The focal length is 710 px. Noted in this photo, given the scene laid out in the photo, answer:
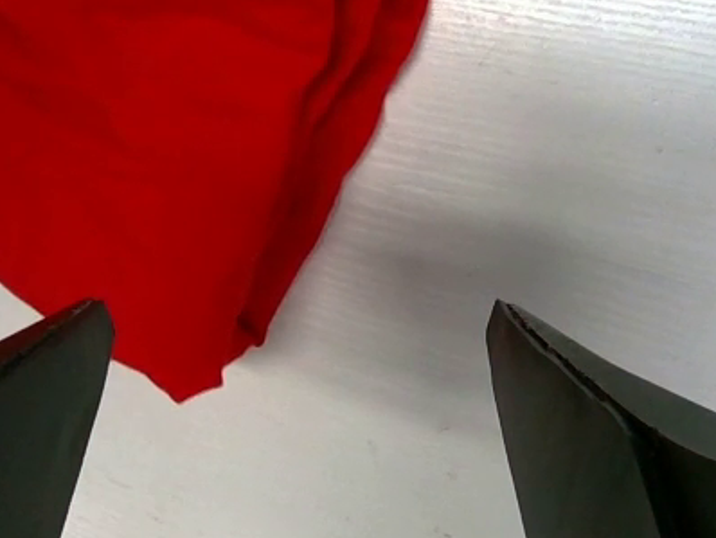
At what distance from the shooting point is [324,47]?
0.779ft

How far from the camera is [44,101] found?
0.898 feet

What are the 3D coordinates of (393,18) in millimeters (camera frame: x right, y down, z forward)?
(12, -87, 241)

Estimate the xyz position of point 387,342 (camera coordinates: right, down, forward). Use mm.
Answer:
(12, 30, 289)

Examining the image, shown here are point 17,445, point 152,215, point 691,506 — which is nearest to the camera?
point 691,506

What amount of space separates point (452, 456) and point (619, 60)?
0.549 feet

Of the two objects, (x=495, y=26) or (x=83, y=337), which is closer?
(x=83, y=337)

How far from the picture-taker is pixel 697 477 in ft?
0.226

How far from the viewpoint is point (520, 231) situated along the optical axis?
0.261 m

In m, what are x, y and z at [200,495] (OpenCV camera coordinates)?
(-0.076, 0.109, 0.341)

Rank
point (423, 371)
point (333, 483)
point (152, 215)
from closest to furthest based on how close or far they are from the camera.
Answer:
point (152, 215)
point (423, 371)
point (333, 483)

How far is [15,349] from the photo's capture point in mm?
108

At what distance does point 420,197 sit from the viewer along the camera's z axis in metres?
0.266

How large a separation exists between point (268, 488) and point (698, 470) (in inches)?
11.10

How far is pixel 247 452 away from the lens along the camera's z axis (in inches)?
12.81

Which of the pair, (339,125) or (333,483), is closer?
(339,125)

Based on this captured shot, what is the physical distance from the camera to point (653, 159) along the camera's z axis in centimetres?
24.1

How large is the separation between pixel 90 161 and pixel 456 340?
0.161 m

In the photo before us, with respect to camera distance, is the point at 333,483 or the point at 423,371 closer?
the point at 423,371

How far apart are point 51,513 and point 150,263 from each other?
0.162 meters

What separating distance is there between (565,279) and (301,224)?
0.101 meters

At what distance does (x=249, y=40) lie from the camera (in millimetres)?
245

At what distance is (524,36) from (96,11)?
15.8cm
